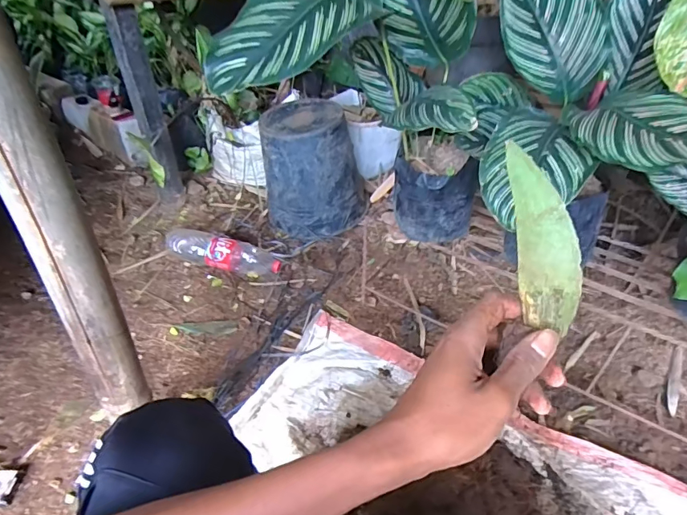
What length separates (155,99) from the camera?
1318mm

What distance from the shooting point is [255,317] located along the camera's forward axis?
3.645 feet

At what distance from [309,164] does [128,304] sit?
605 mm

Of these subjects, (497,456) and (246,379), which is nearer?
(497,456)

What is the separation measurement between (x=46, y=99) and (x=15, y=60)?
77.07 inches

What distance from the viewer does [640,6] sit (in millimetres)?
577

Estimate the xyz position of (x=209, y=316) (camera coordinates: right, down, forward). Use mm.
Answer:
(-334, 147, 1115)

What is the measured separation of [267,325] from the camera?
108.8 cm

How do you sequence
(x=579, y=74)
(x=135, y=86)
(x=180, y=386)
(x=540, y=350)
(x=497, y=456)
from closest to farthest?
(x=540, y=350)
(x=579, y=74)
(x=497, y=456)
(x=180, y=386)
(x=135, y=86)

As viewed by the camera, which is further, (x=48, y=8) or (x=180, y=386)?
(x=48, y=8)

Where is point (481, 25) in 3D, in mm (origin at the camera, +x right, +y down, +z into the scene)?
(242, -409, 785)

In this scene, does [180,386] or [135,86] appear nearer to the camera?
[180,386]

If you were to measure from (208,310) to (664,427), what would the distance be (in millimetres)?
1018

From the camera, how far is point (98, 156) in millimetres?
1809

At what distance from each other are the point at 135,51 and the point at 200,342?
31.76 inches

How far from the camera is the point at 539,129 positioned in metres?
0.599

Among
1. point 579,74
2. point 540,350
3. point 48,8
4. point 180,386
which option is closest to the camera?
point 540,350

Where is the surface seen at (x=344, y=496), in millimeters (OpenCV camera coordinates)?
(1, 132, 246)

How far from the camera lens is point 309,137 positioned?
1195 millimetres

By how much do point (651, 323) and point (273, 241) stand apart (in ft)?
3.426

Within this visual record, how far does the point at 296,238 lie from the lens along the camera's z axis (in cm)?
136.5

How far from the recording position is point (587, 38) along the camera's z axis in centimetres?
61.9

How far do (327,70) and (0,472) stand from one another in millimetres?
1786
